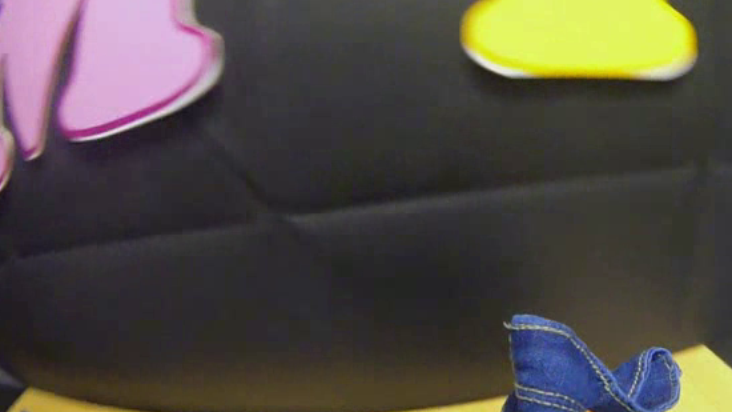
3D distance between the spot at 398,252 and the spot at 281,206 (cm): 10.5
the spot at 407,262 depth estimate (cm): 35.0
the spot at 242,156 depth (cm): 33.2
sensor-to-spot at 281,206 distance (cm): 34.1
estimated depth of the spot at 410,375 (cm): 38.3
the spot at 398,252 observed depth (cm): 34.8
